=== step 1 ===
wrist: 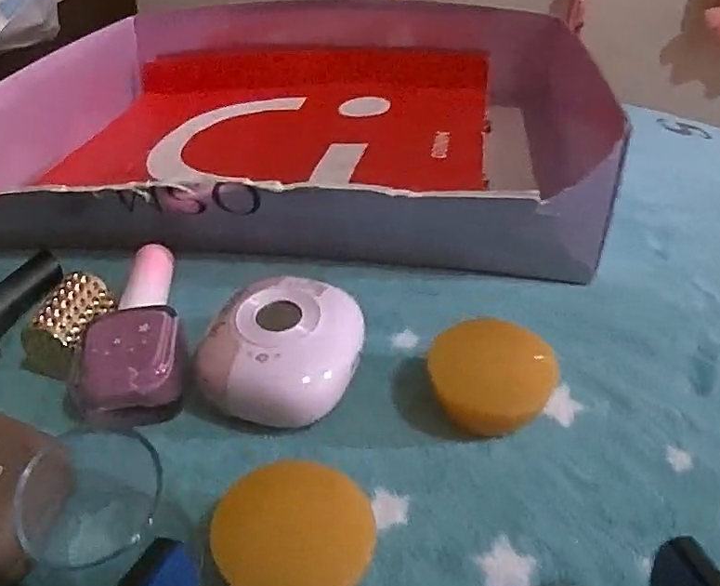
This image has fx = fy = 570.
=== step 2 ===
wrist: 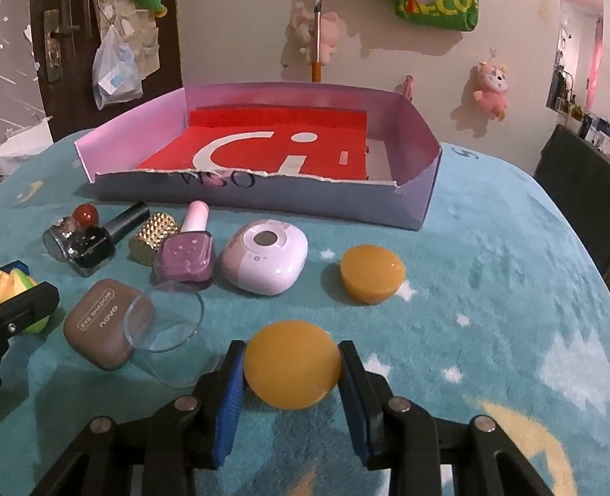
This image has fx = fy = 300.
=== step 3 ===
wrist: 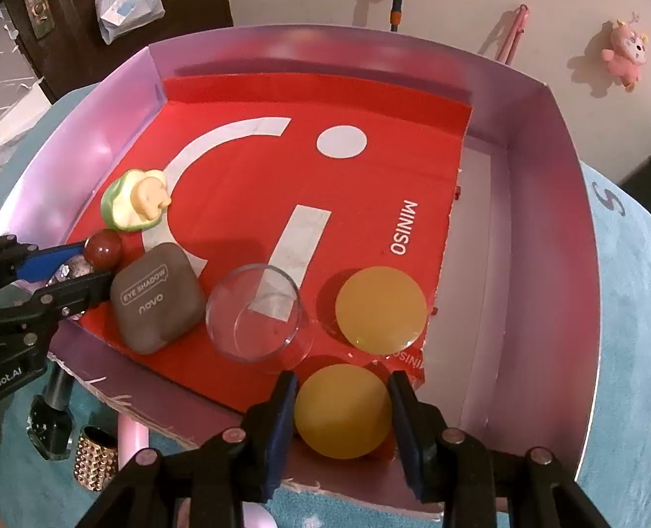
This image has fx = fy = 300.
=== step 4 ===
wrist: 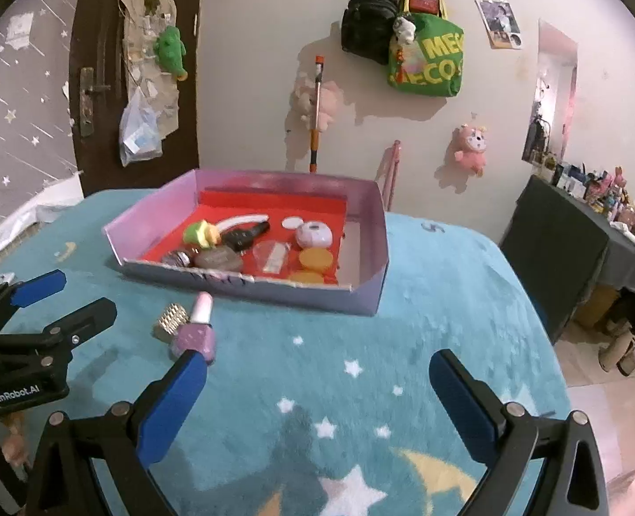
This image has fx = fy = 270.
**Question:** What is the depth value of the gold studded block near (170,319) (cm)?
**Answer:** 21.2 cm

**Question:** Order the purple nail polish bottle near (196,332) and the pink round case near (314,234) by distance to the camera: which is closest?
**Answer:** the purple nail polish bottle

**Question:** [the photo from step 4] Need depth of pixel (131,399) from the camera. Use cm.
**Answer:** 16.0 cm

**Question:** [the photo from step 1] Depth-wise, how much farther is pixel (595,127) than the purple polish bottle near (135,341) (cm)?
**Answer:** 5.1 cm

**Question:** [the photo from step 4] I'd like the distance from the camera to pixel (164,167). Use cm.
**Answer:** 111.8 cm

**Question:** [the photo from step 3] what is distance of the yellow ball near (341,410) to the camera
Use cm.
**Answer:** 10.2 cm

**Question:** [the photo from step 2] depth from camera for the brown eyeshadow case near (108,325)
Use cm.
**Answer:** 12.1 cm

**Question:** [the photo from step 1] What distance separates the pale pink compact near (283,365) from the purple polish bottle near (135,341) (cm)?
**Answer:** 5.1 cm

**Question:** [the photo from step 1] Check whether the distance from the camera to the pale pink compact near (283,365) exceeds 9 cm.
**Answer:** yes

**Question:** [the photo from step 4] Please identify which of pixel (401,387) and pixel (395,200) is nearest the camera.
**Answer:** pixel (401,387)

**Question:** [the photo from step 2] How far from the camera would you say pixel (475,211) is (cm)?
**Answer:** 24.8 cm

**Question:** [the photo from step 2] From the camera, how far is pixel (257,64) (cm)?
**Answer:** 114.2 cm

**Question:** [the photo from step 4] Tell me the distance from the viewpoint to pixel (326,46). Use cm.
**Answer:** 97.8 cm

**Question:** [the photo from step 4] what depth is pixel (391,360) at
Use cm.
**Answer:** 21.6 cm

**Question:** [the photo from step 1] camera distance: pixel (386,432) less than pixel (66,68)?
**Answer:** yes

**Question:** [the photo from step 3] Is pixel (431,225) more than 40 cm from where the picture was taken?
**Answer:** no

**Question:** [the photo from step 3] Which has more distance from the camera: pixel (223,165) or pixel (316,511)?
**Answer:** pixel (223,165)

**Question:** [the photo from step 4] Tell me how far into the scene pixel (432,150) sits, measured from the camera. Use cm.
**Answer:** 116.7 cm

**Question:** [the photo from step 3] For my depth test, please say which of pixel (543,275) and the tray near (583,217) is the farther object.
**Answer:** pixel (543,275)

